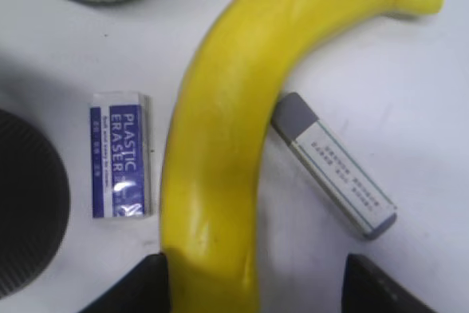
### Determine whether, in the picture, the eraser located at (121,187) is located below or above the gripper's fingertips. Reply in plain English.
The eraser located at (121,187) appears above the gripper's fingertips in the picture.

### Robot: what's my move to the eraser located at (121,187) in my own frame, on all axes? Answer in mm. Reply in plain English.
To touch the eraser located at (121,187), the robot must shift its gripper 51 mm left, 15 mm up and 38 mm forward.

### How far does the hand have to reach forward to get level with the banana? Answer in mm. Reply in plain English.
Along the tool axis, the banana sits beyond the tool tip by 32 mm.

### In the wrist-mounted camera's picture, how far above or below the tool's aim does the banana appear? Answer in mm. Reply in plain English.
To line the gripper up with the banana in its own frame, it must move 56 mm up.

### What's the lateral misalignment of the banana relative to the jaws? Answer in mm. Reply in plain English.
To be in line with the banana, the fingertips should slide 7 mm left.

